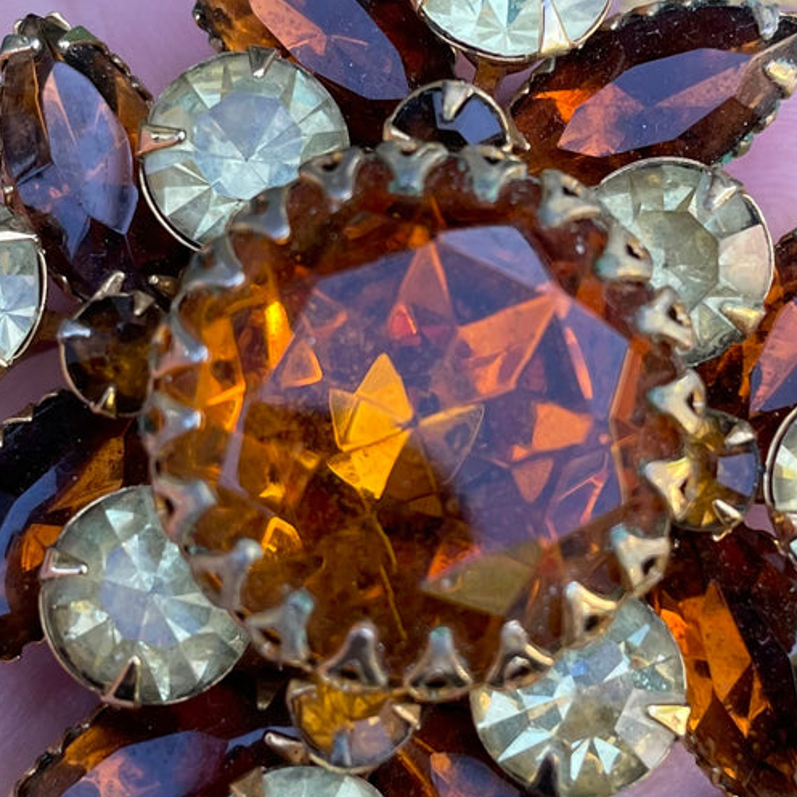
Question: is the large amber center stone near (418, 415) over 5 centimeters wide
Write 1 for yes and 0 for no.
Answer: 0

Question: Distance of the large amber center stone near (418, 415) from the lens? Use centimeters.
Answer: approx. 12.5 centimeters

